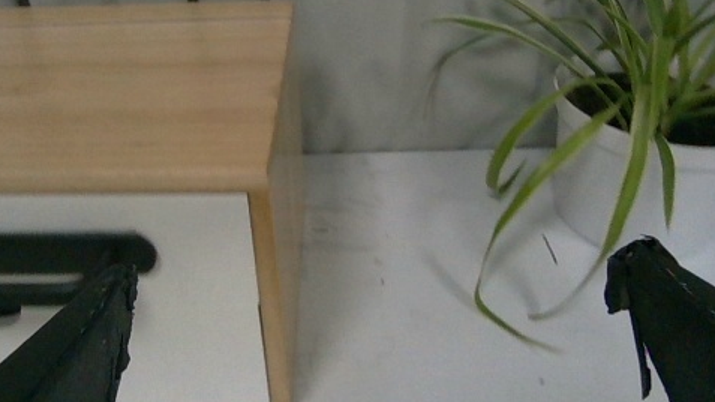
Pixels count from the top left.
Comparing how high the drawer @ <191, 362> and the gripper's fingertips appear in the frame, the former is lower.
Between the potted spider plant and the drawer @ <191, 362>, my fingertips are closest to the drawer.
